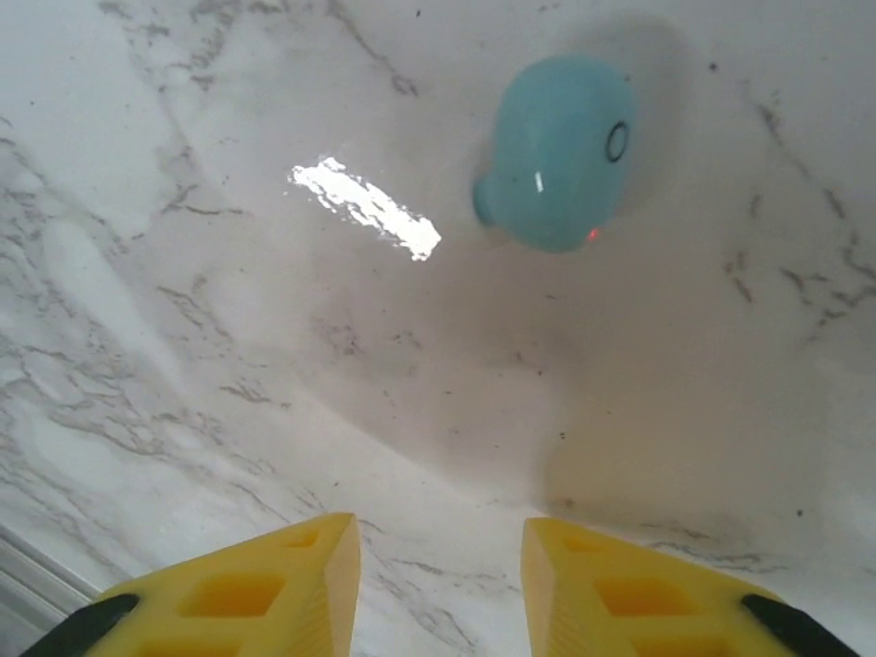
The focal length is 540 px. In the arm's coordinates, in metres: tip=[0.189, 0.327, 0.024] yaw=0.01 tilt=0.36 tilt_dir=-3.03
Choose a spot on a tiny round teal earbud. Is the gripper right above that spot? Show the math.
Tiny round teal earbud: pixel (552, 185)
Going straight down, the gripper lands at: (465, 487)
Gap right in the picture ~ 0.014 m
Gap up in the picture ~ 0.062 m
Picture right, in the arm's axes = (cos(yaw), sin(yaw)) = (cos(0.01), sin(0.01)) = (1.000, 0.010)
Picture up, in the arm's axes = (-sin(yaw), cos(yaw)) = (-0.010, 1.000)
Move = gap right * picture right + gap up * picture up = 0.014 * (1.000, 0.010) + 0.062 * (-0.010, 1.000) = (0.013, 0.062) m
Goal = tip + move = (0.189, 0.327) + (0.013, 0.062) = (0.202, 0.389) m
Length of the move = sqrt(0.013**2 + 0.062**2) = 0.063 m
Lined up (within 0.02 m)? 0.063 >= 0.02, so no
